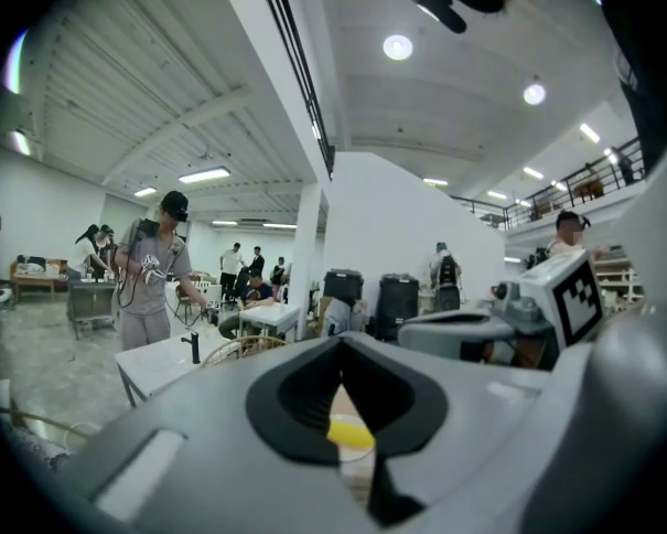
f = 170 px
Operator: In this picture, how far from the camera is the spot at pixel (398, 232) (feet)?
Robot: 9.6 ft
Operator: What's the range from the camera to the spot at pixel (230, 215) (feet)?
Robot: 14.2 ft
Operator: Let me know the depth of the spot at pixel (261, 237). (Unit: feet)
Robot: 15.6 ft
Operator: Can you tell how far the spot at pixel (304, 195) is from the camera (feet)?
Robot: 7.5 ft
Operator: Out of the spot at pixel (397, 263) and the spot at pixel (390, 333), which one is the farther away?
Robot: The spot at pixel (397, 263)
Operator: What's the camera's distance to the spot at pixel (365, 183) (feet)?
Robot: 10.0 ft
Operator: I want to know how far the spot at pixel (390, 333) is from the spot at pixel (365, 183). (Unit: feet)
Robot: 9.0 ft
